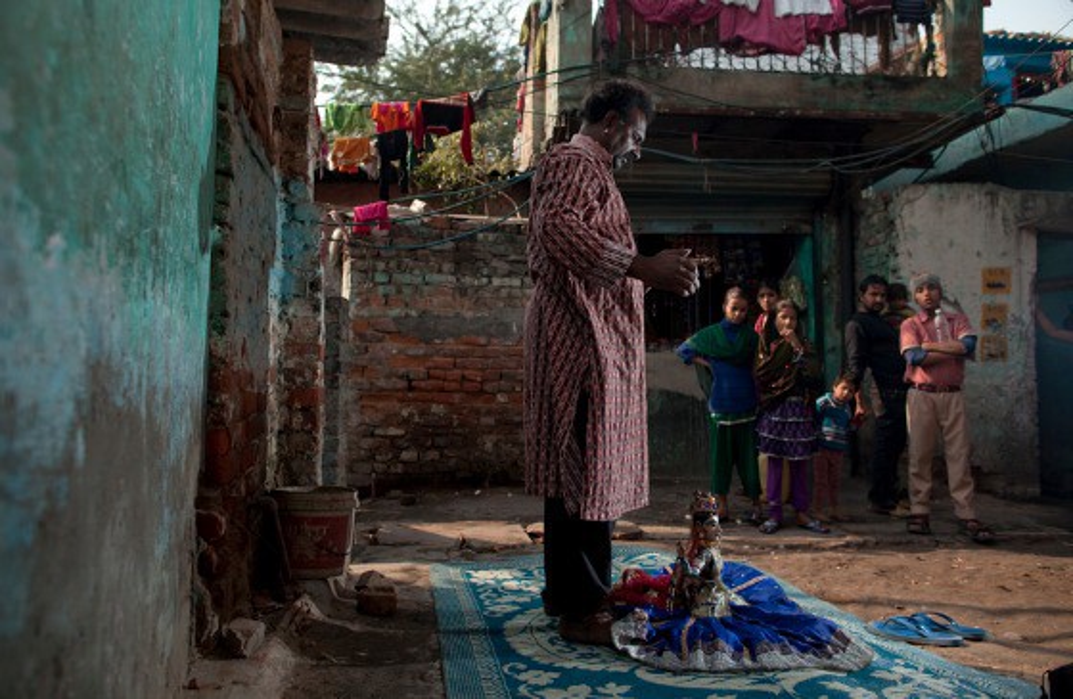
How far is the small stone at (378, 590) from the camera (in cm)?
324.6
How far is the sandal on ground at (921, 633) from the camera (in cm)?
308.5
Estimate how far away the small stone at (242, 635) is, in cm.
248.5
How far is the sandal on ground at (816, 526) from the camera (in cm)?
574.2
